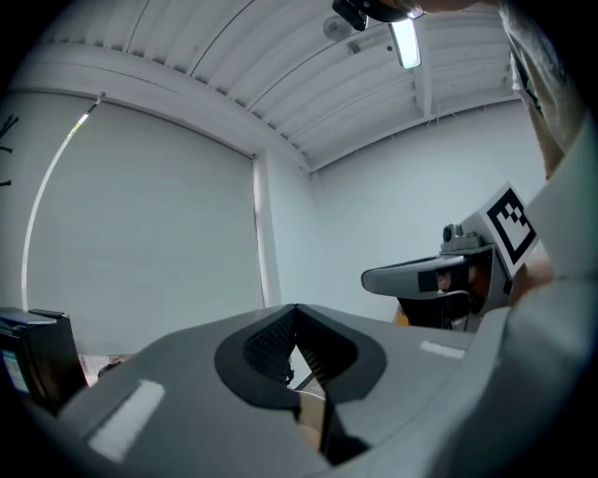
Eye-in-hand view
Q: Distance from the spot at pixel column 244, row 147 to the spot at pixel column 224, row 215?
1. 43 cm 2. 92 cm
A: 2.
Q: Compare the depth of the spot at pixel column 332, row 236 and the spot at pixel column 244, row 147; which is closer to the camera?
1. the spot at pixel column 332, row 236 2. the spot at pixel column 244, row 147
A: 2.
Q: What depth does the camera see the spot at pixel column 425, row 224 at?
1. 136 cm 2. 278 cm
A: 1.
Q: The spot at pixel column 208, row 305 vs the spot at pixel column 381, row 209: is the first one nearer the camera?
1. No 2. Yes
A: 2.
